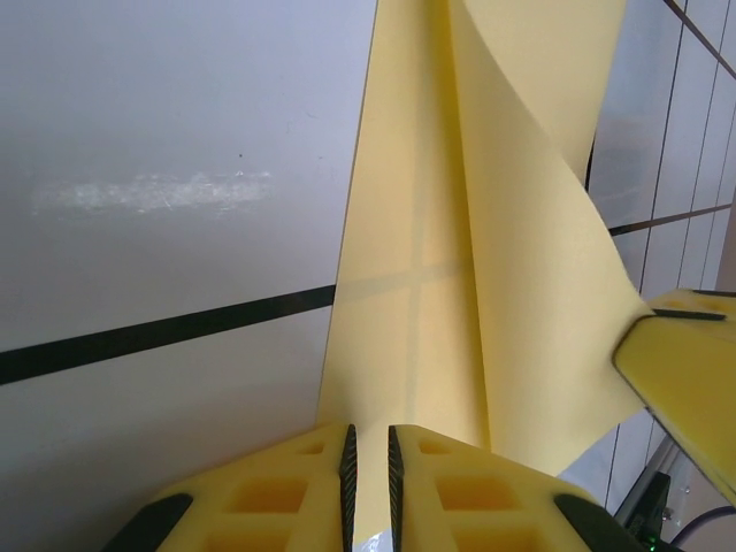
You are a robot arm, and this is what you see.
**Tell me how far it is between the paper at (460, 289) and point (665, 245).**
Roughly 22.3 cm.

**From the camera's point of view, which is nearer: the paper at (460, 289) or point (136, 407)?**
Point (136, 407).

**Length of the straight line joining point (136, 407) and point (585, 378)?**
Roughly 10.4 cm.

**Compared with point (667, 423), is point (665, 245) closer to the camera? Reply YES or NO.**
NO.

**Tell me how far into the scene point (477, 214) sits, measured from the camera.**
Roughly 10.3 cm.

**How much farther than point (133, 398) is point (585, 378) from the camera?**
Roughly 5.3 cm.

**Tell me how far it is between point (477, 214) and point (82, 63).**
Roughly 7.8 cm.

